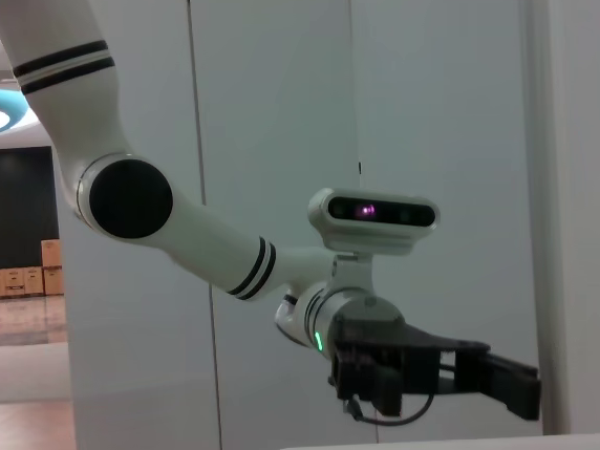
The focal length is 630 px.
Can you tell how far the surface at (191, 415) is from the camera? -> 154.3 cm.
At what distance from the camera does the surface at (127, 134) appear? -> 151.3 cm.
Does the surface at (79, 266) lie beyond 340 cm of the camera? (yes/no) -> No.
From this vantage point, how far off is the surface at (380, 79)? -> 138.4 cm.
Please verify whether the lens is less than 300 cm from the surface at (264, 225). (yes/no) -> Yes.
